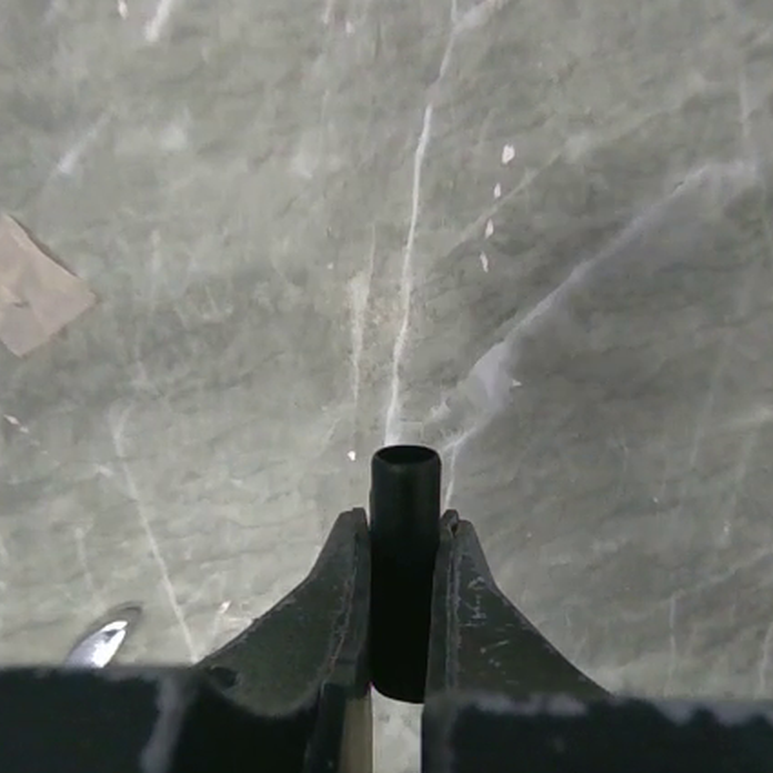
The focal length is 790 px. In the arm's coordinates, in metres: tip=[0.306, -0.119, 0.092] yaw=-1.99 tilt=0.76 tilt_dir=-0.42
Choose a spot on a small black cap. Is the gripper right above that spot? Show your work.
Small black cap: pixel (406, 481)
Spot straight below the gripper: (432, 465)
Error right in the picture ≈ -0.001 m
Error up in the picture ≈ 0.015 m (as if seen from straight overhead; perspective puts the point's pixel below the landing spot)
Picture right, in the arm's axes = (cos(yaw), sin(yaw)) = (cos(-1.99), sin(-1.99)) = (-0.407, -0.913)
Picture up, in the arm's axes = (-sin(yaw), cos(yaw)) = (0.913, -0.407)
Move = error right × picture right + error up × picture up = -0.001 × (-0.407, -0.913) + 0.015 × (0.913, -0.407) = (0.014, -0.005) m
New position = tip + move = (0.306, -0.119) + (0.014, -0.005) = (0.320, -0.124) m
Length of the move = √(0.014² + (-0.005)²) = 0.015 m
Lined up (within 0.02 m)? 0.015 < 0.02, so yes
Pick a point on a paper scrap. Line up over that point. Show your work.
Paper scrap: pixel (24, 290)
Spot straight below the gripper: (432, 465)
Error right in the picture ≈ -0.118 m
Error up in the picture ≈ 0.049 m
Picture right, in the arm's axes = (cos(yaw), sin(yaw)) = (cos(-1.99), sin(-1.99)) = (-0.407, -0.913)
Picture up, in the arm's axes = (-sin(yaw), cos(yaw)) = (0.913, -0.407)
Move = error right × picture right + error up × picture up = -0.118 × (-0.407, -0.913) + 0.049 × (0.913, -0.407) = (0.093, 0.088) m
New position = tip + move = (0.306, -0.119) + (0.093, 0.088) = (0.399, -0.031) m
Length of the move = √(0.093² + 0.088²) = 0.128 m
Lined up already (within 0.02 m)? 0.128 ≥ 0.02, so no
